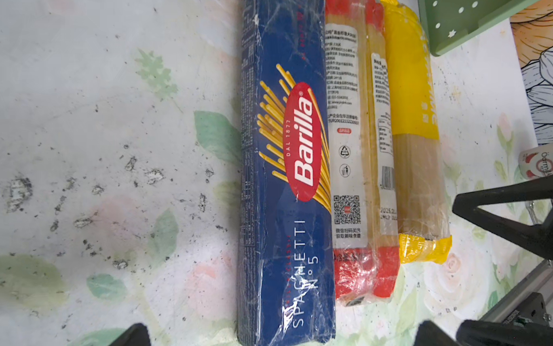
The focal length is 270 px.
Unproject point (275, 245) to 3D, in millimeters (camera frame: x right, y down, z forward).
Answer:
(-1, 46, 184)

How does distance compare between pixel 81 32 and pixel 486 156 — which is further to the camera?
pixel 486 156

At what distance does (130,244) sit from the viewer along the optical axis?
0.583 feet

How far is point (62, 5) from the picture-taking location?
0.597 feet

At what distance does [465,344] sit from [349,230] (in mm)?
106

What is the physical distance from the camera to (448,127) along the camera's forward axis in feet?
1.22

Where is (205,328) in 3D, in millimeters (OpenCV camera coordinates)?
(-50, 103, 190)

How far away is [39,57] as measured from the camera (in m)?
0.17

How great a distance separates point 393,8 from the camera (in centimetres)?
30.6

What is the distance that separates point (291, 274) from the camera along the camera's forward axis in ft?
0.60

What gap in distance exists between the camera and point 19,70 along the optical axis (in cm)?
16.6

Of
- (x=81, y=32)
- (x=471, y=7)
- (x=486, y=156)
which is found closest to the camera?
(x=81, y=32)

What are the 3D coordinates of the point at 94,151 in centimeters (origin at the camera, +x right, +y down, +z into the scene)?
(-11.5, -1.2, 17.7)

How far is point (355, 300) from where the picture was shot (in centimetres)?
23.0

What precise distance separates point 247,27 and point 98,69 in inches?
4.26

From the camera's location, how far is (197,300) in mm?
191

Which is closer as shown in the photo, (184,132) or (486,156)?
(184,132)

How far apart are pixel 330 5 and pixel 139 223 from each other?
24.2 cm

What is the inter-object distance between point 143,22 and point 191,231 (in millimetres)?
144

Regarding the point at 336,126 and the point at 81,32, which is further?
the point at 336,126

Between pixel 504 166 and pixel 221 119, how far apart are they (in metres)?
0.47

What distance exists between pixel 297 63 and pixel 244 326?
181 mm

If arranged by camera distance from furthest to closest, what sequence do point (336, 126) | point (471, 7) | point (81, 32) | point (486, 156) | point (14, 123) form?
point (486, 156) → point (471, 7) → point (336, 126) → point (81, 32) → point (14, 123)
